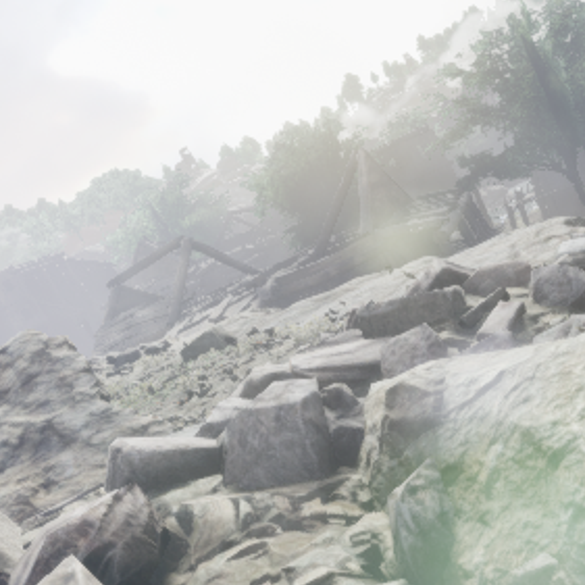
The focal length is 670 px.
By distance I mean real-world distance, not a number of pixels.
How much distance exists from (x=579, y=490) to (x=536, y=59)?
34307mm

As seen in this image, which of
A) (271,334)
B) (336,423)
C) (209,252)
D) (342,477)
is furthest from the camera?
(209,252)

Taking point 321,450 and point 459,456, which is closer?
point 459,456

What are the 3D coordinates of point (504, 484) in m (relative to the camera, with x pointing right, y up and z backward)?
(0.64, -0.58, -1.91)

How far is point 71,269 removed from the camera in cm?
6831

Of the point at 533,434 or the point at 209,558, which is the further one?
the point at 209,558

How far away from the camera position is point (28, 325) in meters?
64.5

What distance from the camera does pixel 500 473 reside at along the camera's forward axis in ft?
6.35

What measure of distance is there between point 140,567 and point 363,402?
1453 millimetres

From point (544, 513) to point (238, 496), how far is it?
1474 millimetres

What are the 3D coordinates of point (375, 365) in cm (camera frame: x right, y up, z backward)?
(53, -45, -404)

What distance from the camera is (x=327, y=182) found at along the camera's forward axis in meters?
42.8

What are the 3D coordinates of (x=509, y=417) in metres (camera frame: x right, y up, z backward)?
(0.68, -0.40, -1.99)

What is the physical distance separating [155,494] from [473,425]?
1.64m

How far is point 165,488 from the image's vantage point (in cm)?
326

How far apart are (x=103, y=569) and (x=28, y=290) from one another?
66.5 m

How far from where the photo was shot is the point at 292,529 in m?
2.61

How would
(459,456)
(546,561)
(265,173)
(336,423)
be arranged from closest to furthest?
(546,561) → (459,456) → (336,423) → (265,173)

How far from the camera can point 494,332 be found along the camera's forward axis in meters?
3.67

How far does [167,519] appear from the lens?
9.45ft

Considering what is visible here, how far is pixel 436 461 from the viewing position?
2.30 meters

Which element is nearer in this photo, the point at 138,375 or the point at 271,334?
the point at 271,334

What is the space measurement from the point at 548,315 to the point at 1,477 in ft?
12.5
